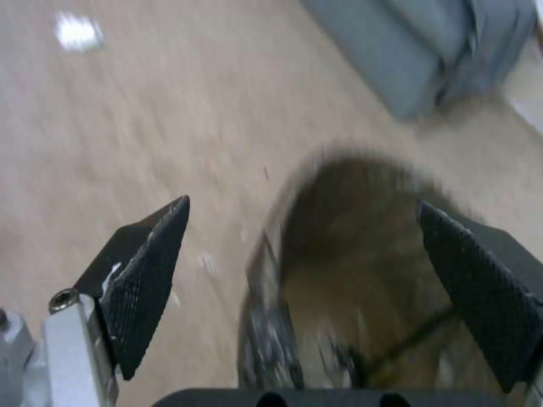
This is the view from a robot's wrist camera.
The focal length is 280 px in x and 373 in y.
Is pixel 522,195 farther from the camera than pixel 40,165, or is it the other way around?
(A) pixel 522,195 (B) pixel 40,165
A
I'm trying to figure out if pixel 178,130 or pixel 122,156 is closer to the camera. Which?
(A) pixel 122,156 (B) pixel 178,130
A
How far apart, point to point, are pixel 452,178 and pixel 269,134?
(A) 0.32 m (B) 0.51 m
B
